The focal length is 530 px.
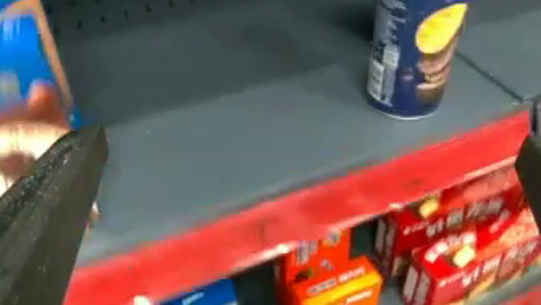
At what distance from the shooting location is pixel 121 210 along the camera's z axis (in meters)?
0.375

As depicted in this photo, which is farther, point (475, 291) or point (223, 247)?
point (475, 291)

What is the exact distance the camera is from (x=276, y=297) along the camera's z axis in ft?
2.527

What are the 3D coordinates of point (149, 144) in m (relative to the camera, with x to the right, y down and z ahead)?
(-0.097, -0.006, 0.427)

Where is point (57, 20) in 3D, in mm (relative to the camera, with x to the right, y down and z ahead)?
(-210, -130, 524)

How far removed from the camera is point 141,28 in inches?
22.09

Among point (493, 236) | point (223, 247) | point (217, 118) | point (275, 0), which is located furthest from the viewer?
point (493, 236)

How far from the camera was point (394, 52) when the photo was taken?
417 millimetres

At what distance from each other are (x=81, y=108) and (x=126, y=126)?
5.4cm

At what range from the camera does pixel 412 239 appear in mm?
765

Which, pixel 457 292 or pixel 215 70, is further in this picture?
pixel 457 292

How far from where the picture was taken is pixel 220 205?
0.376 meters

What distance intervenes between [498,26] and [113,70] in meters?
0.387

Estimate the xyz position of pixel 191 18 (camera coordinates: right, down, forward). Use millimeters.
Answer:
(-86, -145, 580)

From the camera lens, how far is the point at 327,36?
54.9cm

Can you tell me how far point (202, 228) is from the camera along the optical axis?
0.365 metres

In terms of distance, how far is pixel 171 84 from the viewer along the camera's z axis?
0.489m

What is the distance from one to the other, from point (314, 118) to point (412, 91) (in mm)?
83

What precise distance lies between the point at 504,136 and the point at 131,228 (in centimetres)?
31.7

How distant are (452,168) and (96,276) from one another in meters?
0.296

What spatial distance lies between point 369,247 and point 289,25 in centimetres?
42.4

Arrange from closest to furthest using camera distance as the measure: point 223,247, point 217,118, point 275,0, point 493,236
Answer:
point 223,247 < point 217,118 < point 275,0 < point 493,236

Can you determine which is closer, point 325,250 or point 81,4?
point 81,4
